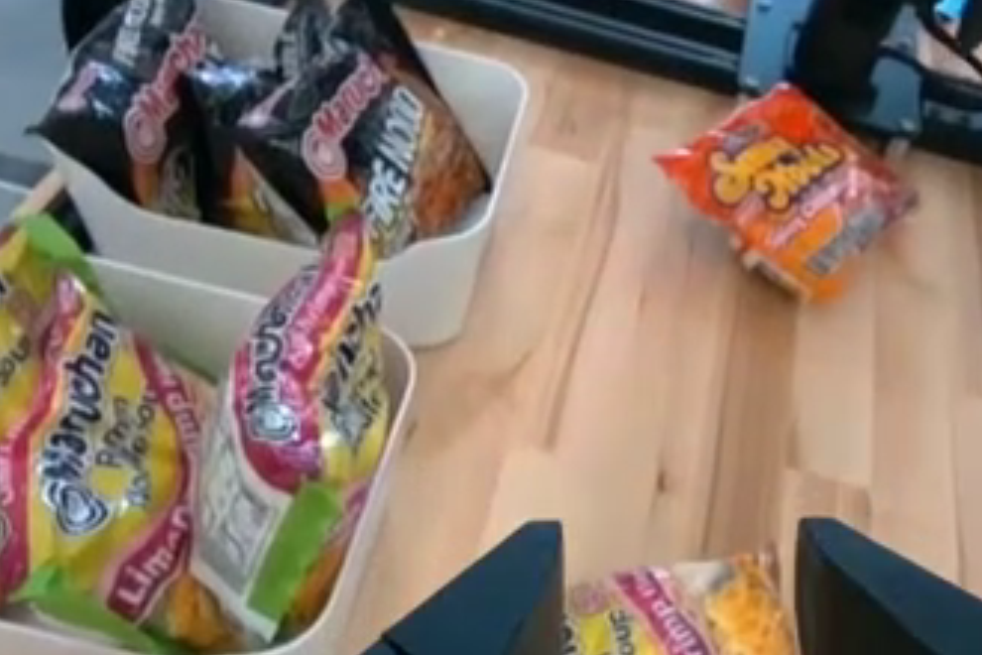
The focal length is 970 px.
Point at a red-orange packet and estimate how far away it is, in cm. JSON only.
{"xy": [775, 174], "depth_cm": 53.4}
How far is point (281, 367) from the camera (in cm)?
28.6
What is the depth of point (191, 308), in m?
0.374
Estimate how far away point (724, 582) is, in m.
0.381
